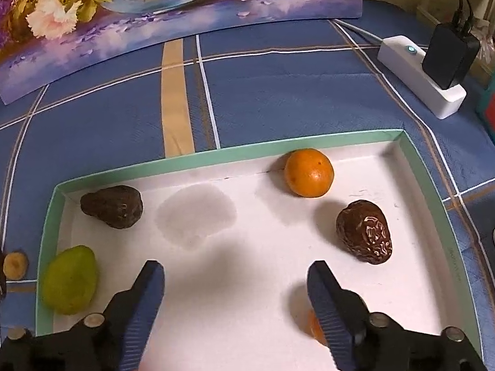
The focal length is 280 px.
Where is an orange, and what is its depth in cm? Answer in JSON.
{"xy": [308, 173], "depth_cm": 18.4}
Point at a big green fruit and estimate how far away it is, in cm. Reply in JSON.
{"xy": [70, 285], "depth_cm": 15.4}
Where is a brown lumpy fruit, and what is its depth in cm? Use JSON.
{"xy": [111, 206], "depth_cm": 18.6}
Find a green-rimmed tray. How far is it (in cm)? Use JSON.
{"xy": [423, 173], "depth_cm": 17.5}
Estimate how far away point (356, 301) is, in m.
0.08
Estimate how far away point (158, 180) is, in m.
0.21
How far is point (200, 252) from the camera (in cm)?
19.0
